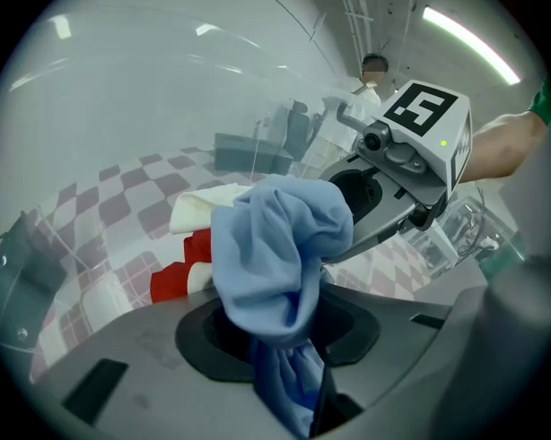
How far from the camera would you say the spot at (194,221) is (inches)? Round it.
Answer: The estimated depth of the spot at (194,221) from the camera is 4 inches.
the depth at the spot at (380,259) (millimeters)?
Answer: From the viewpoint of this photo, the spot at (380,259) is 306 millimeters away.
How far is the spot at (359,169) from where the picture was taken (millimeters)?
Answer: In this image, the depth of the spot at (359,169) is roughly 125 millimeters.
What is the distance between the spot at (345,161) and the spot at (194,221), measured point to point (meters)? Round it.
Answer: Measured point to point, the spot at (345,161) and the spot at (194,221) are 0.17 meters apart.
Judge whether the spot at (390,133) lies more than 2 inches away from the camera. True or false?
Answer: true
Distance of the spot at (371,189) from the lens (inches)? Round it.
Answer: From the lens, the spot at (371,189) is about 4 inches away.
